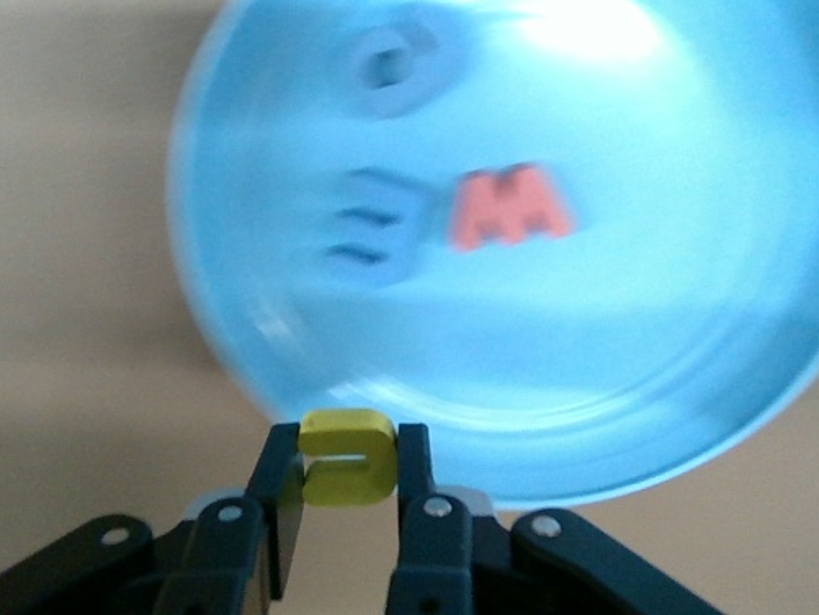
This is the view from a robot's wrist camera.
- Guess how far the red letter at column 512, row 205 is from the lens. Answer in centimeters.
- 18.9 centimeters
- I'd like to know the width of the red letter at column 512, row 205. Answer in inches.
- 0.9 inches
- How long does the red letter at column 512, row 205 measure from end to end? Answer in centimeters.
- 3.1 centimeters
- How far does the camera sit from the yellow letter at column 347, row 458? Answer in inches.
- 5.8 inches
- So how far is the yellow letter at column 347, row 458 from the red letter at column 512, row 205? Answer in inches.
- 3.4 inches
